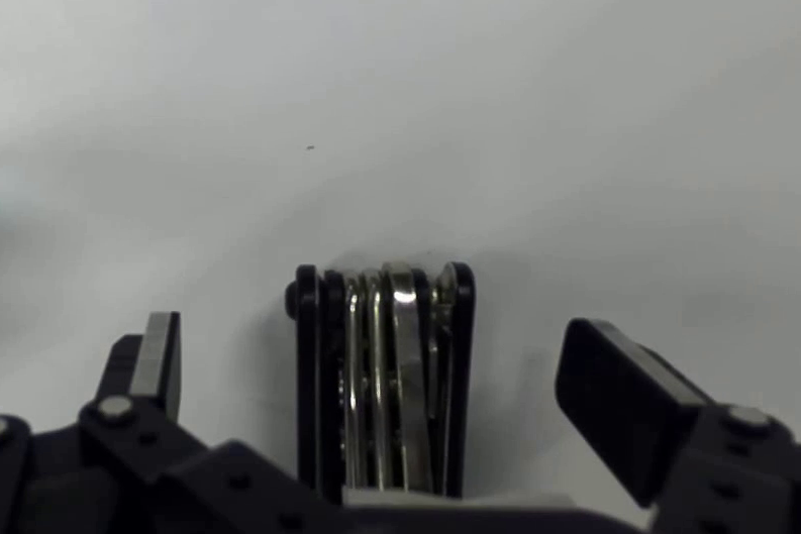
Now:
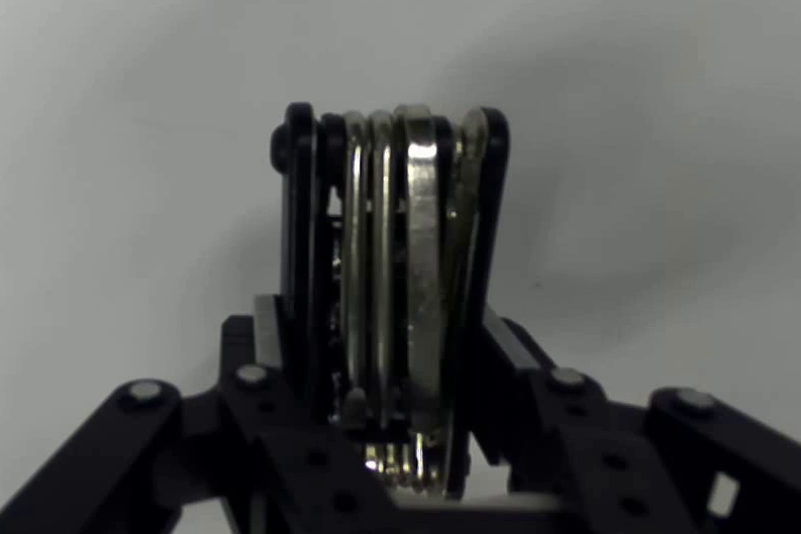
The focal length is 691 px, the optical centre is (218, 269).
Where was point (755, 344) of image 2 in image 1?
out of view
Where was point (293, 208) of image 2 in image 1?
moved
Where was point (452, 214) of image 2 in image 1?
moved
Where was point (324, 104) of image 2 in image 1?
hidden
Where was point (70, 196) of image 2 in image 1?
hidden
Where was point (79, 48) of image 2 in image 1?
[213, 329]
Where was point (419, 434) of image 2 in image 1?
out of view
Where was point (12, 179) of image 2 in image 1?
hidden
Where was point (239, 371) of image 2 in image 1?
on the gripper
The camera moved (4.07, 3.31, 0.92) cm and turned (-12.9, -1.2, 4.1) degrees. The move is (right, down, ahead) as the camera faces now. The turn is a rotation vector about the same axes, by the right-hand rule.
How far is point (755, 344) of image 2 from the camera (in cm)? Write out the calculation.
Same point in image 1: out of view, so can't triangulate
Depth by eye ~ 20.7 cm
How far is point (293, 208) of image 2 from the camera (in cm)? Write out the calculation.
Same point in image 1: it moved, so can't triangulate
Depth by eye ~ 14.7 cm
